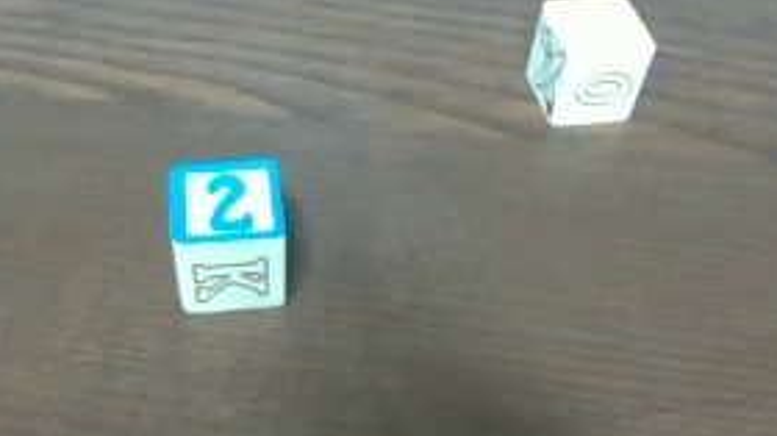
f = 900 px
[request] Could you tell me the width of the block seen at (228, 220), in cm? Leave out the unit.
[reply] 2.9
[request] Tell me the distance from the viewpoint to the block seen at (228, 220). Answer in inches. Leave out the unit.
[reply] 9.3
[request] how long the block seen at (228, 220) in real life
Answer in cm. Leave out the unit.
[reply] 4.1
